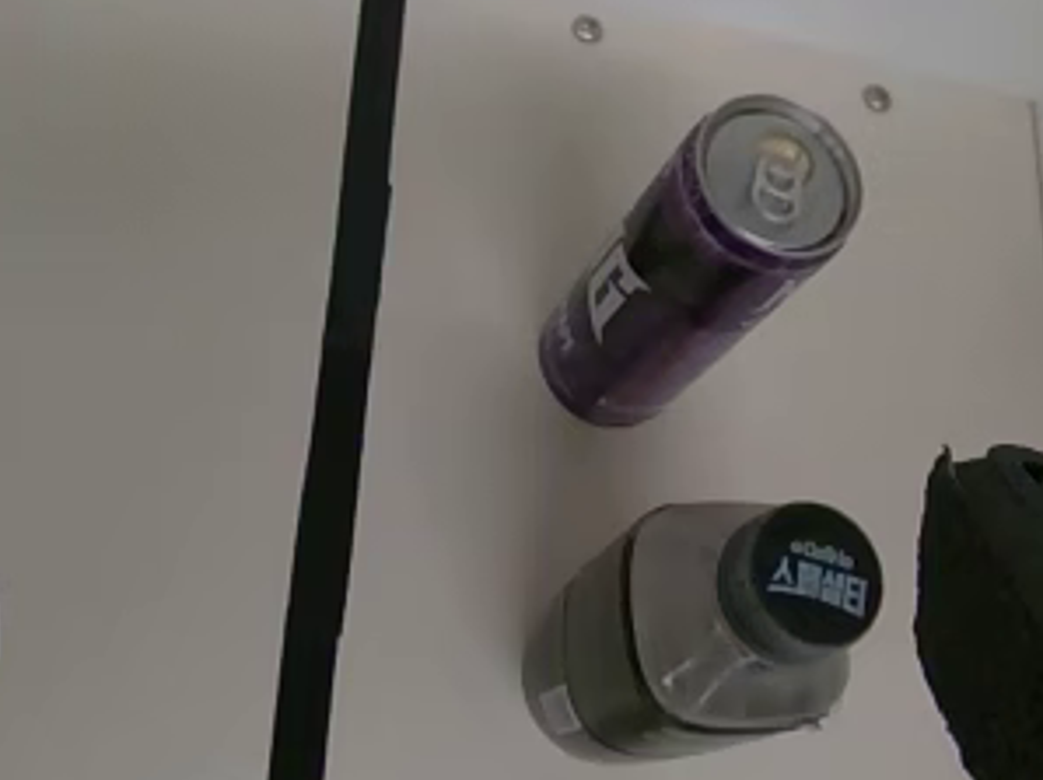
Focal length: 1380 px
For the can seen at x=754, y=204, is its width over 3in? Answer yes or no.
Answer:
no
